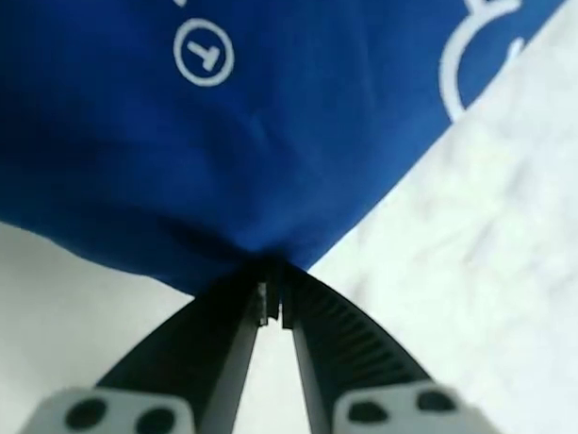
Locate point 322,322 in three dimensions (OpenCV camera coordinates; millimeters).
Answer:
(8, 26, 103)

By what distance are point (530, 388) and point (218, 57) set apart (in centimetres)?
15.6

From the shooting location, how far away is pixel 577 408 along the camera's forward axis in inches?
6.24

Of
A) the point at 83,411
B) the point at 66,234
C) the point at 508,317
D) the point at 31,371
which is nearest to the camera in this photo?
the point at 83,411

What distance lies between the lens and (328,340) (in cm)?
9.7

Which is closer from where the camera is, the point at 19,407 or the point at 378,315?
the point at 378,315

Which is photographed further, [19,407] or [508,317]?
[19,407]

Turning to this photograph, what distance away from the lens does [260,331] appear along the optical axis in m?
0.15

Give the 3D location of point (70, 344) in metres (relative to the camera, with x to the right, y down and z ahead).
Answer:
(-0.082, 0.048, 0.164)

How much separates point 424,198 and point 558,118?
0.04m

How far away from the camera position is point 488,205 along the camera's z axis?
11.7 cm

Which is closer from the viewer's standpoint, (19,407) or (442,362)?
(442,362)

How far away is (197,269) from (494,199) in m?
0.09

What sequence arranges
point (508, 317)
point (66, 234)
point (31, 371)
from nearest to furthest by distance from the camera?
point (66, 234), point (508, 317), point (31, 371)

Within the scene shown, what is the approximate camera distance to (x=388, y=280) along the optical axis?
0.13 meters

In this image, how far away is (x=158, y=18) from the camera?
0.08 meters

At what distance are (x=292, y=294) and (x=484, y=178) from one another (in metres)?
0.06

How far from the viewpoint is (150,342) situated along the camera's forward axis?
3.83 inches

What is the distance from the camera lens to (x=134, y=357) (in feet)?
0.30

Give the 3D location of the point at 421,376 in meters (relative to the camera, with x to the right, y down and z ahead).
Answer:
(0.026, 0.032, 0.084)

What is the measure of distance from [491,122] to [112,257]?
10.3 cm

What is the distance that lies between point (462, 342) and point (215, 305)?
0.289 feet

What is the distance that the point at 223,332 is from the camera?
3.97 inches
